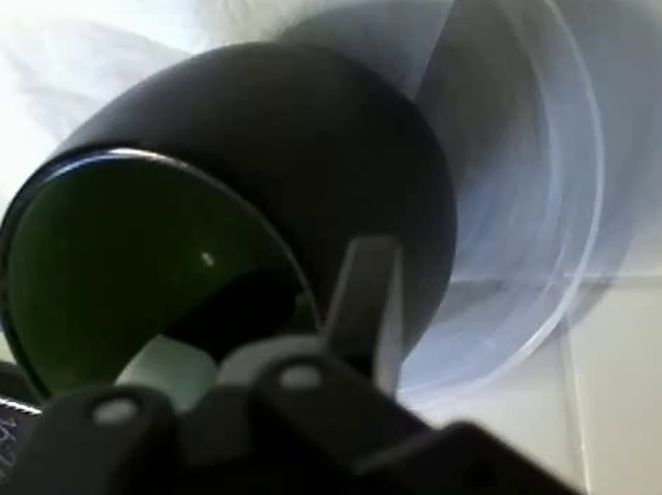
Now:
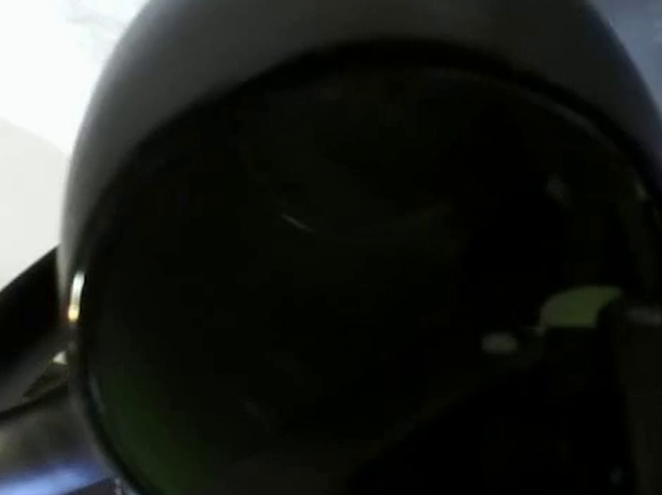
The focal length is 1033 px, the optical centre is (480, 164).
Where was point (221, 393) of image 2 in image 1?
hidden
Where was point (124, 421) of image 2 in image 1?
moved
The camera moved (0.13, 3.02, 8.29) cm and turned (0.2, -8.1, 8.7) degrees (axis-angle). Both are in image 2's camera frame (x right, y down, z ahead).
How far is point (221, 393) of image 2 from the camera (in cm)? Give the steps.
In image 1: hidden, so can't triangulate
Depth by eye ≈ 14.7 cm
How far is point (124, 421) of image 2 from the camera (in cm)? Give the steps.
In image 1: it moved, so can't triangulate
Depth by eye ≈ 14.2 cm
